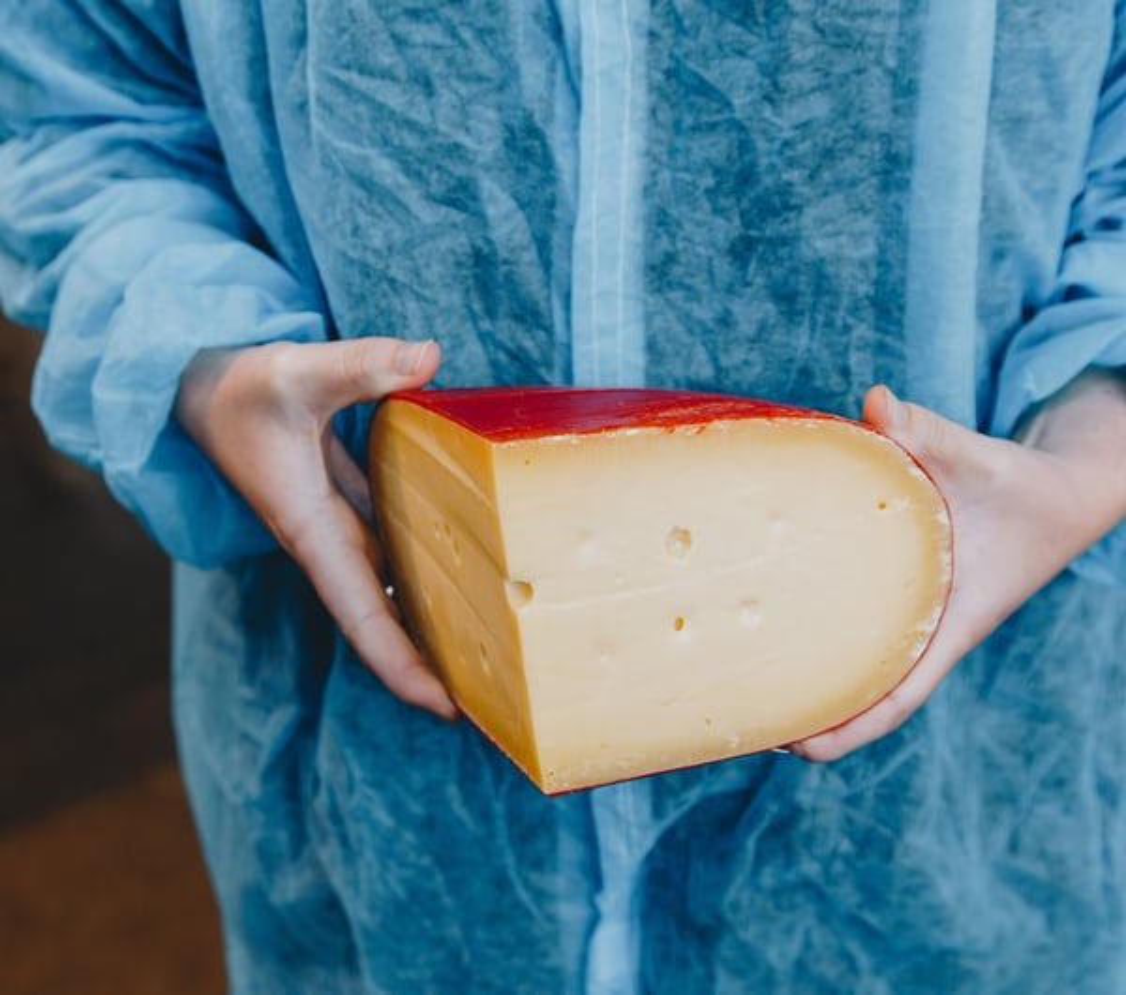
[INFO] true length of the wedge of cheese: 22.0 cm.
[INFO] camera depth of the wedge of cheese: 75.4 cm.
